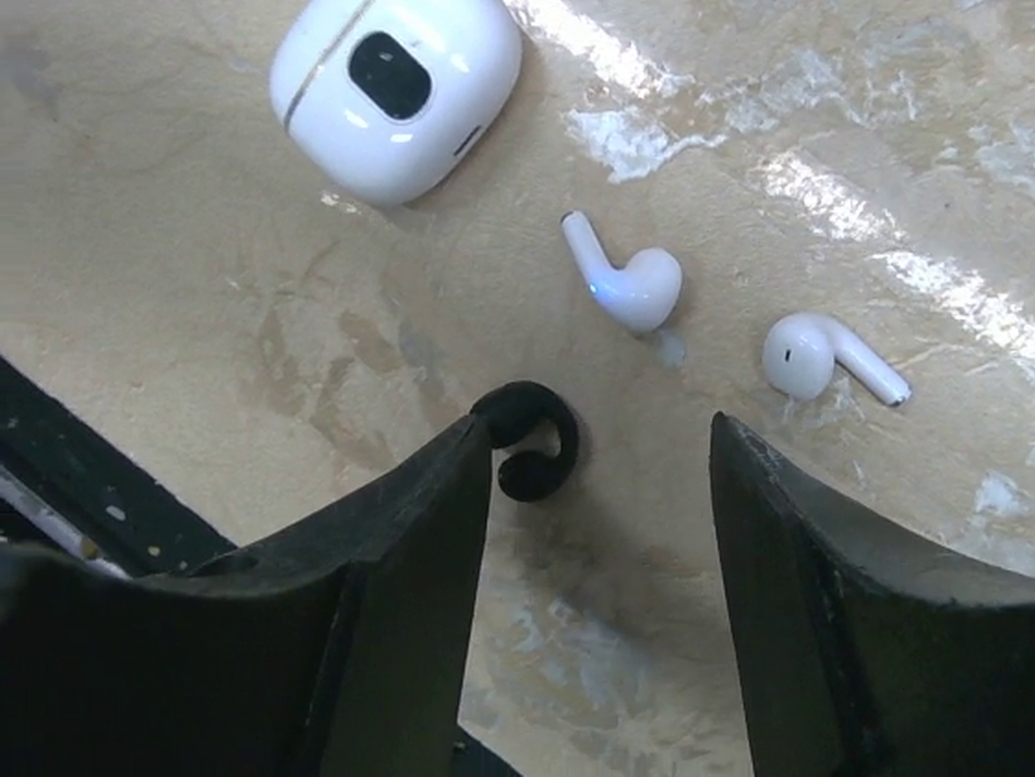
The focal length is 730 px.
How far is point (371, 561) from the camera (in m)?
0.07
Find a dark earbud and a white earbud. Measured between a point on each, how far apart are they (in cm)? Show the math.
Dark earbud: at (513, 408), depth ≈ 16.4 cm
White earbud: at (637, 296), depth ≈ 15.2 cm
Offset in the image plane ≈ 3.7 cm
Depth offset = 16.4 − 15.2 = 1.2 cm
Total distance = √(offset in the image plane² + depth offset²) = √(3.7² + 1.2²) = 3.9 cm
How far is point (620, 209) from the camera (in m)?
0.16
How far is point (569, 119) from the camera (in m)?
0.16
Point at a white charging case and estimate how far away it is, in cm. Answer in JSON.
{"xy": [395, 67], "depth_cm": 14.6}
